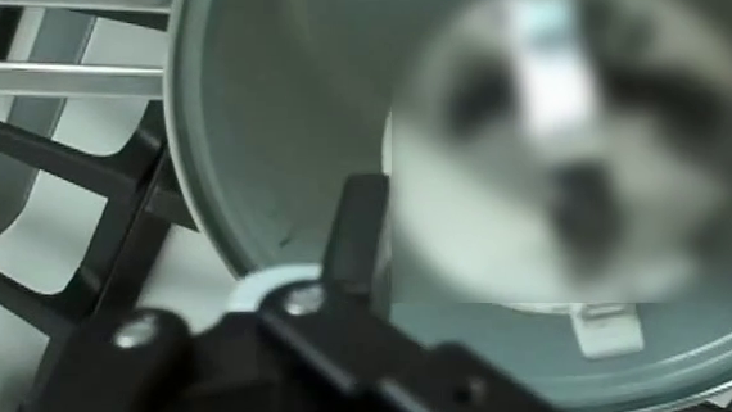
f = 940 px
Question: Quick sanity check: point 364,109 more than 54 centimeters out from the camera?
Answer: No.

Question: Compute the depth of point 439,9 in camera coordinates. A rough figure will do. Tell me briefly.
Answer: The camera is 21 centimeters from point 439,9.

Question: Estimate how far point 430,177 lies from point 420,62 in the physical scene. A rough figure will do. Tell me briefly.
Answer: Best guess: 3 centimeters.

Question: How far is point 35,46 from point 213,342? A rough figure will do. Tell me briefly.
Answer: Roughly 28 centimeters in a straight line.

Question: Estimate how far from the lens point 190,411 is. A rough figure will do. Tell me briefly.
Answer: 11 centimeters from the camera.

Question: How far away does point 420,62 sit from the point where this was shot? A rough figure will do. Tell me briefly.
Answer: Approximately 22 centimeters.

Question: Does point 213,342 or point 430,177 sit farther from the camera? Tell me briefly.
Answer: I think point 430,177.

Question: What's the range from the camera to point 35,46? A rough figure will do. Tell me briefly.
Answer: 37 centimeters.

